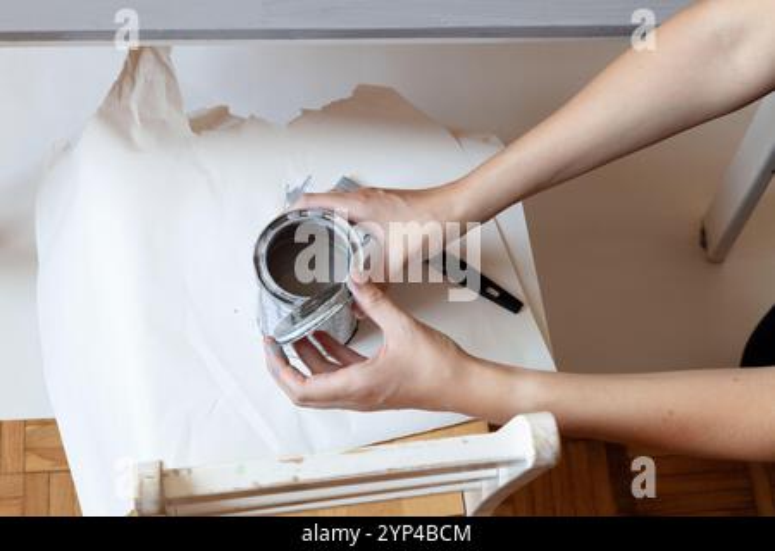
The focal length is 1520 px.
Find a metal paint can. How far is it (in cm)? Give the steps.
Position in the image: (307, 274)
Edges: (297, 340), (317, 209)
Apparent span = sqrt((317 - 297)^2 + (340 - 209)^2) = 133 px
Actual span: about 13.3 cm
Depth = focal length * actual span / apparent span = 1520 * 13.3 / 133 = 152.0 cm
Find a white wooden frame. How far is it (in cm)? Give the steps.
Position in the image: (359, 476)
Edges: (135, 500), (558, 455)
Apparent span = sqrt((558 - 135)^2 + (500 - 455)^2) = 425 px
Actual span: about 36.1 cm
Depth = focal length * actual span / apparent span = 1520 * 36.1 / 425 = 129.1 cm
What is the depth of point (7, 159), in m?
2.211
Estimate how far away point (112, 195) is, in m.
1.689
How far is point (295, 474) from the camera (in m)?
1.278
